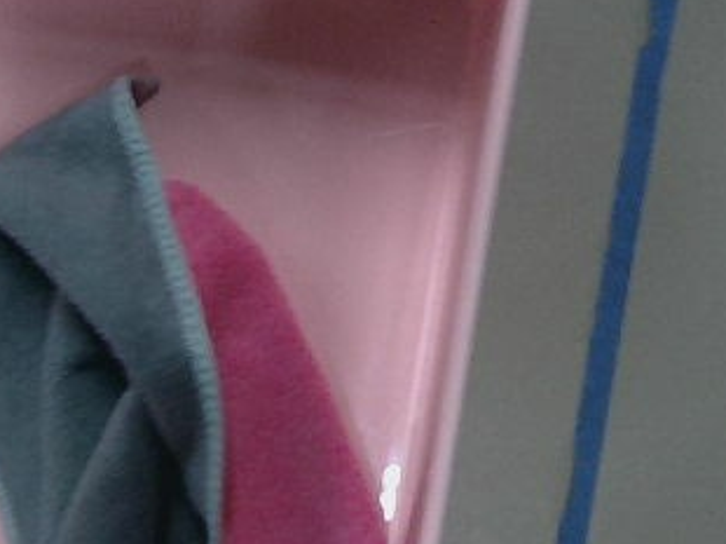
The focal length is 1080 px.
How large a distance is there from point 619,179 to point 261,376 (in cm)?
13.6

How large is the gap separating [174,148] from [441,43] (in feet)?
0.322

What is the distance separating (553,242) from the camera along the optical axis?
0.367 meters

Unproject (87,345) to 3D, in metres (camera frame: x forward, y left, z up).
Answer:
(0.340, 0.085, -0.022)

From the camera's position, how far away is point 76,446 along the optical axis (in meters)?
0.344

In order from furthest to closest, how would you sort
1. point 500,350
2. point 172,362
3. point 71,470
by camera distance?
point 500,350
point 71,470
point 172,362

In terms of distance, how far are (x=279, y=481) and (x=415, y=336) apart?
0.065 metres

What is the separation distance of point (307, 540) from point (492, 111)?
6.72 inches

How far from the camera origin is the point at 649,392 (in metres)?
0.370

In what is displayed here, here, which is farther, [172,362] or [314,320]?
[314,320]

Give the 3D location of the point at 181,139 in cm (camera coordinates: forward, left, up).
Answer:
(37.1, 6.2, 4.5)

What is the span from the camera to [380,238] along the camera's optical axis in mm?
370

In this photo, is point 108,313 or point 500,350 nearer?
point 108,313

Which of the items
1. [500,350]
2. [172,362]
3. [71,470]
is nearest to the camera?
[172,362]

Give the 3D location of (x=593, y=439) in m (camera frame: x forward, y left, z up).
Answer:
(0.374, -0.079, -0.057)

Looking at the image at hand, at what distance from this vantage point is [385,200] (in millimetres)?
368

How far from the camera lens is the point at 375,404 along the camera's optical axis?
37.6 centimetres

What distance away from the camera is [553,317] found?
37.0cm

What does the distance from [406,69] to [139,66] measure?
9.2cm

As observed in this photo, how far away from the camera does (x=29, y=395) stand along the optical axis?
35.7 centimetres

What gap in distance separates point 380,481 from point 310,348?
0.052 meters

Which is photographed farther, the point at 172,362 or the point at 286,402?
the point at 286,402

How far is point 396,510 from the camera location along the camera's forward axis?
14.96 inches
